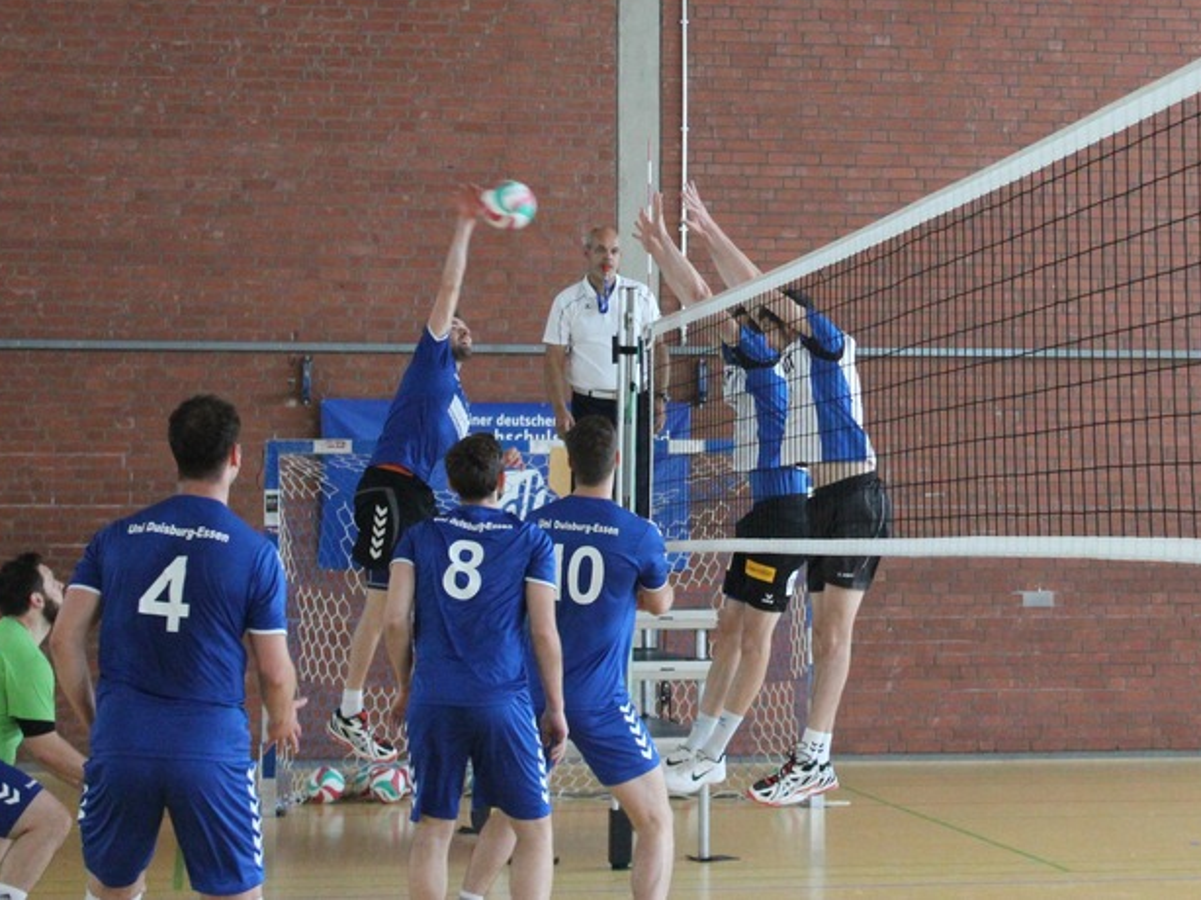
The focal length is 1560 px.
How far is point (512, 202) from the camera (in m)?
7.25
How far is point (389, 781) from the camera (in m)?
10.70
